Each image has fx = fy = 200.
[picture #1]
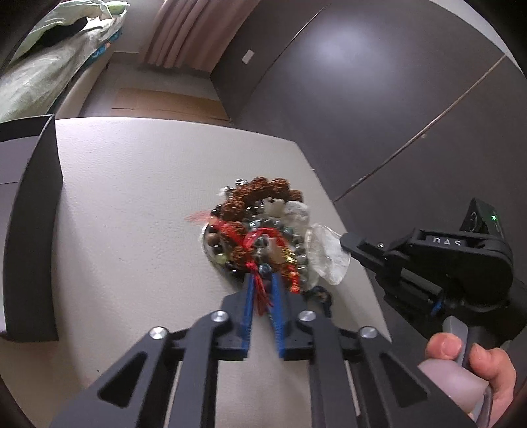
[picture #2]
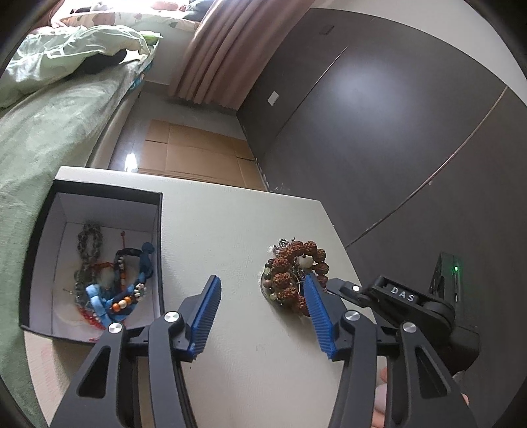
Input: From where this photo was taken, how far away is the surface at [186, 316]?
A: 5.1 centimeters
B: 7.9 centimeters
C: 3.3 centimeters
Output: B
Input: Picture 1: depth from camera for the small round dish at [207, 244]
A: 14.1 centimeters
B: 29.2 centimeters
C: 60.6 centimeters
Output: A
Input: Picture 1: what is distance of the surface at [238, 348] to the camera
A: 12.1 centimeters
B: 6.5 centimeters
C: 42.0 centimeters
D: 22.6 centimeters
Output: B
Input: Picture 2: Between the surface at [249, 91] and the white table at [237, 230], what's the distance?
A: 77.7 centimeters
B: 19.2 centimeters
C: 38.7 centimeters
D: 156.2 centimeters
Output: D
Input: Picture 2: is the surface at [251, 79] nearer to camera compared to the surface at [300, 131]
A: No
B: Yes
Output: A
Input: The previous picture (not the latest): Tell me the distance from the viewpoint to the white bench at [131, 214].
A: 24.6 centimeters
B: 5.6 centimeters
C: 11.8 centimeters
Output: C
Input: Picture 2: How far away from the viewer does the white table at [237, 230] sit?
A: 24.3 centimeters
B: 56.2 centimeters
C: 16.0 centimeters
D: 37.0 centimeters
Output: A
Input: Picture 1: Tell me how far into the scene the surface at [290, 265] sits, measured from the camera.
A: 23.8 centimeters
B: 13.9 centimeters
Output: B
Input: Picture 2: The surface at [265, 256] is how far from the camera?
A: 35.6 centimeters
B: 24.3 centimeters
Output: B
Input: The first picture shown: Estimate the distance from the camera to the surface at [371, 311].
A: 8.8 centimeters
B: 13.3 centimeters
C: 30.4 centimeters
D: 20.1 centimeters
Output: D
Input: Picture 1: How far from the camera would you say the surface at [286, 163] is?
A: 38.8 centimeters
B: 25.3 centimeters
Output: B
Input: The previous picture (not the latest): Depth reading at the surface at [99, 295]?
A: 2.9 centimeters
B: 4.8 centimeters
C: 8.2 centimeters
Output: C
